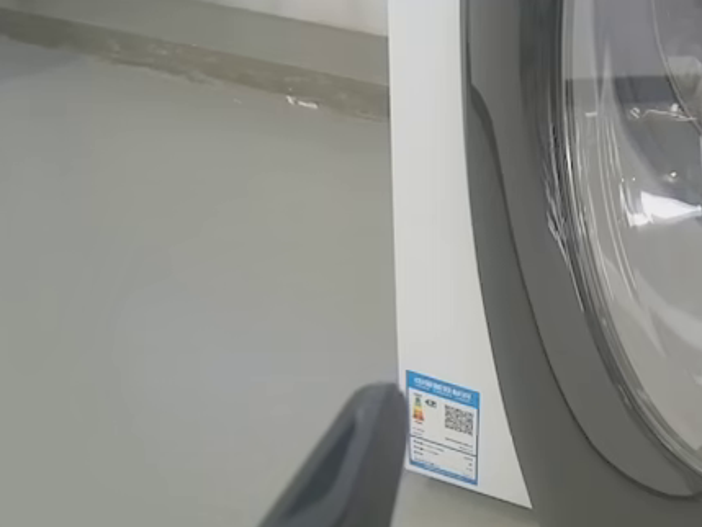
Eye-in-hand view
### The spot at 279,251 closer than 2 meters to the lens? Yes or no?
yes

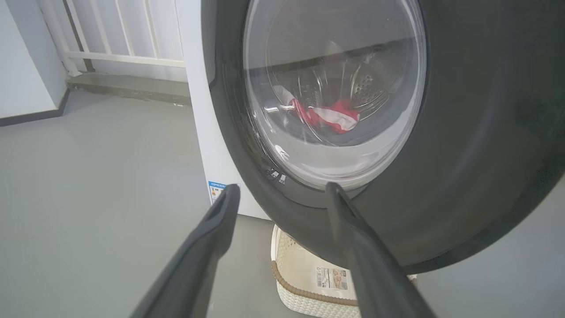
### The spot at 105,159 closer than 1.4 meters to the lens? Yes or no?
yes

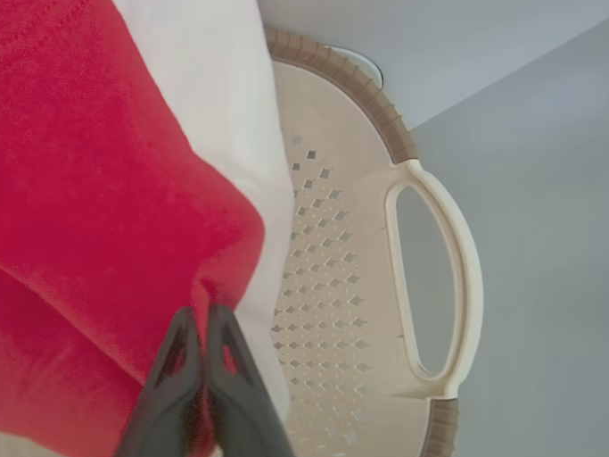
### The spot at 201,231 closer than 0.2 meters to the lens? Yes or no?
yes

